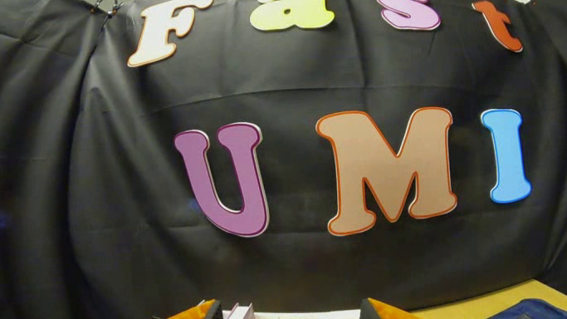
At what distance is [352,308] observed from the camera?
582mm

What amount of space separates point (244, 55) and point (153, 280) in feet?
2.601

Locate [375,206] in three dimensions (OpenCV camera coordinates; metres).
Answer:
(0.216, 0.121, 0.586)

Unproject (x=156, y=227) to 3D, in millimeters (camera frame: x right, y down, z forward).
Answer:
(-368, 212, 679)

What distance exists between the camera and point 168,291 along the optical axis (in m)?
0.648

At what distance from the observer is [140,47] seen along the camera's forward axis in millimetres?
791

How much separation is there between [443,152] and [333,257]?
1.320 ft

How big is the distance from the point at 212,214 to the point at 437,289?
0.666 m

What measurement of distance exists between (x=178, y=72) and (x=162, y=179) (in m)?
0.376

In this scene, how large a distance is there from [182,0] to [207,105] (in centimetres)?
59.1

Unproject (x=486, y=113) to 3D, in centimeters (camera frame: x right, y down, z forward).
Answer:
(54.7, -16.2, 56.0)

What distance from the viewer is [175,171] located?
705mm

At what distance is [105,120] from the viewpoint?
710 mm

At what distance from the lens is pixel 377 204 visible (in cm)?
58.5

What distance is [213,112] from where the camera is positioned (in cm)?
69.1

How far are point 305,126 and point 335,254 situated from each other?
0.358 metres

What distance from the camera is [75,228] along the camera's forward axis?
54.9 centimetres

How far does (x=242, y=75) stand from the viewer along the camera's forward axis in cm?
69.3
